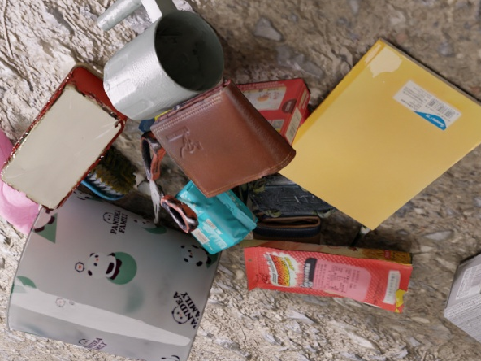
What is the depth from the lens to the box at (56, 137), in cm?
87.6
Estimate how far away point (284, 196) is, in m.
0.860
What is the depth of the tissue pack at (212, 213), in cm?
92.6
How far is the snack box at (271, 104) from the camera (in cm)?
77.7
